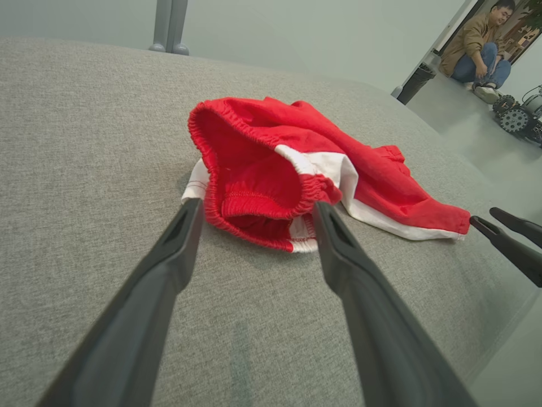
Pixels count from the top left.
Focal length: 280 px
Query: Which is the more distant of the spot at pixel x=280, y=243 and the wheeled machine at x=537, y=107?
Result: The wheeled machine at x=537, y=107 is farther.
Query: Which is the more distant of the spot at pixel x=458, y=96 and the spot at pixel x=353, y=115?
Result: The spot at pixel x=458, y=96 is farther.
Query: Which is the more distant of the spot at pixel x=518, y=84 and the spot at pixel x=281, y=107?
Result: The spot at pixel x=518, y=84 is farther.
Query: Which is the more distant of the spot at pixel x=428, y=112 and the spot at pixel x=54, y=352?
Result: The spot at pixel x=428, y=112 is farther.
